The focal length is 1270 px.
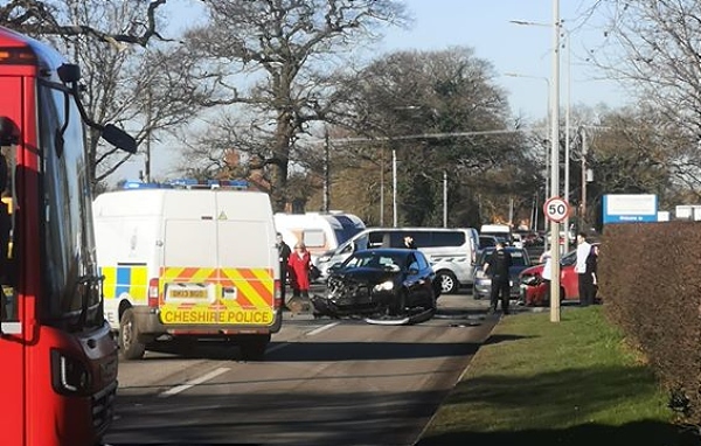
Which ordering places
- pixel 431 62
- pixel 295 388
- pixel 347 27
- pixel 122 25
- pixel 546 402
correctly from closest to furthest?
pixel 546 402 < pixel 295 388 < pixel 122 25 < pixel 347 27 < pixel 431 62

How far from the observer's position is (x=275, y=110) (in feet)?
154

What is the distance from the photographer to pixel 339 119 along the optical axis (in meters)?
46.7

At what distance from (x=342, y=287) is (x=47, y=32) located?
30.4 feet

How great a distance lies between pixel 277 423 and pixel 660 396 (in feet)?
11.8

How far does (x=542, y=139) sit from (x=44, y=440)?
69.0 metres

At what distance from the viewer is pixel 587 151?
68.3 meters

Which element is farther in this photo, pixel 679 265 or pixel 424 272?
pixel 424 272

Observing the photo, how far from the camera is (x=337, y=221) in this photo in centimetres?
4503

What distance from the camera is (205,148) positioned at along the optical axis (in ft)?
153

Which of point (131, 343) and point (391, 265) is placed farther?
point (391, 265)

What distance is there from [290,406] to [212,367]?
13.0ft

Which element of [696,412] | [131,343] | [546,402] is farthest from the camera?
[131,343]

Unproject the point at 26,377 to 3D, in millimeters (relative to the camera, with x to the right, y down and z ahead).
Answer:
(-1609, 768, 6277)

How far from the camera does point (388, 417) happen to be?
1272 centimetres

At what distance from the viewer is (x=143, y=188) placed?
17906 mm

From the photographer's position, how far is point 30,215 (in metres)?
6.34

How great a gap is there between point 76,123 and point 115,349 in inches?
53.9

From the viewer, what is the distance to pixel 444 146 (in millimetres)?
70875

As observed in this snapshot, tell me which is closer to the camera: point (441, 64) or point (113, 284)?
point (113, 284)

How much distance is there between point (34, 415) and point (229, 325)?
10.9m

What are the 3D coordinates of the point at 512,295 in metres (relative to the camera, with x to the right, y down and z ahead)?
(4.63, 2.09, 36.22)

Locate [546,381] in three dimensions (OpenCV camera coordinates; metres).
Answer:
(2.15, 1.74, 13.91)
